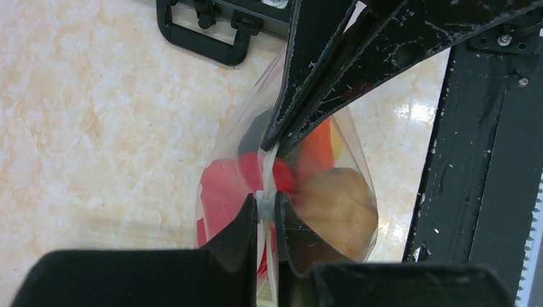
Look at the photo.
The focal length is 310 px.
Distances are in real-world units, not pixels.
| the spot at column 190, row 245 distance from the spot at column 540, row 186 | 0.42 m. |
| the spot at column 451, row 80 distance from the spot at column 307, row 120 | 0.33 m. |
| the spot at column 42, row 245 distance from the spot at column 168, row 205 | 0.20 m. |
| distance to the spot at column 42, row 245 minus distance to the spot at column 307, row 120 | 0.31 m. |
| distance camera to the spot at column 168, row 205 | 0.41 m. |
| camera range to the spot at column 451, row 80 | 0.37 m. |
| the spot at column 540, row 186 camera depth | 0.34 m. |
